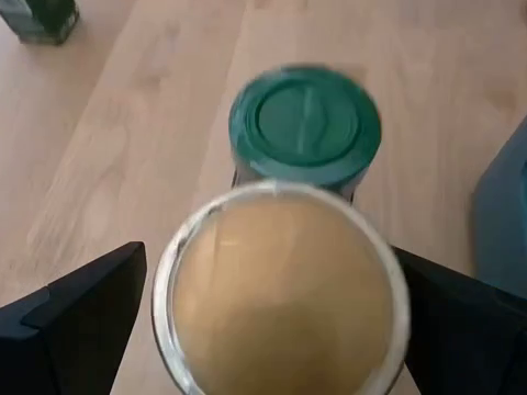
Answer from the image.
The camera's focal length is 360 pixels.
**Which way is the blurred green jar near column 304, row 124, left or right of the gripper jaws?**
right

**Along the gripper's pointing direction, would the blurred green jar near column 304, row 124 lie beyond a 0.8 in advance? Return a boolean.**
false

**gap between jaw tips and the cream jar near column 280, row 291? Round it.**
approximately 1 in

